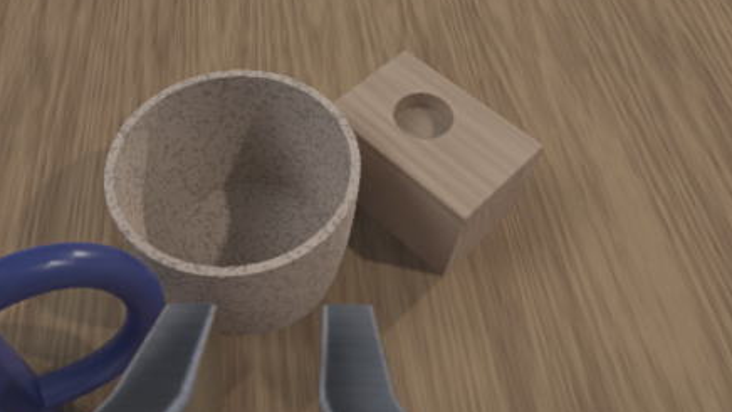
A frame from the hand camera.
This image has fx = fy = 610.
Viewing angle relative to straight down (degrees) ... 33 degrees
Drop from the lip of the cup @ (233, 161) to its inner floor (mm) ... 51mm
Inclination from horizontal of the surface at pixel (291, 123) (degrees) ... 86 degrees
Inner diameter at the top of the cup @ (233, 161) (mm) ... 66mm
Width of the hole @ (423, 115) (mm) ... 20mm
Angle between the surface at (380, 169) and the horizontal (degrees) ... 90 degrees
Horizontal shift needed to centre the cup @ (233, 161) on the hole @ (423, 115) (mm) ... 66mm
